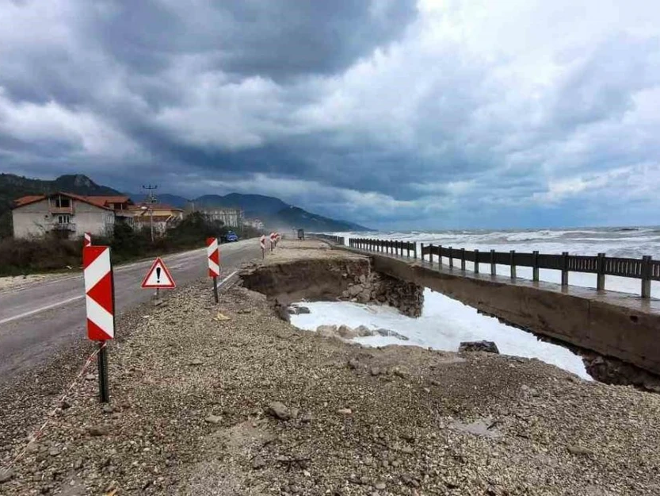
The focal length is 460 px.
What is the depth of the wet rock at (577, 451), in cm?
337.1
